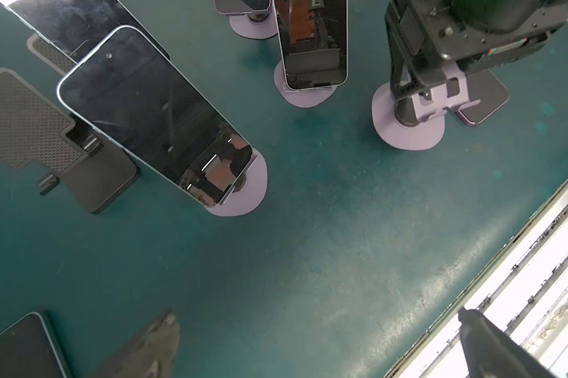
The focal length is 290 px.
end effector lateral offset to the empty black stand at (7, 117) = 0.280 m left
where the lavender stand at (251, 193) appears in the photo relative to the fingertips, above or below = above
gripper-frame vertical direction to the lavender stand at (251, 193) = down
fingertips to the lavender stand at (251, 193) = 0.259 m
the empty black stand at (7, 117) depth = 0.263 m
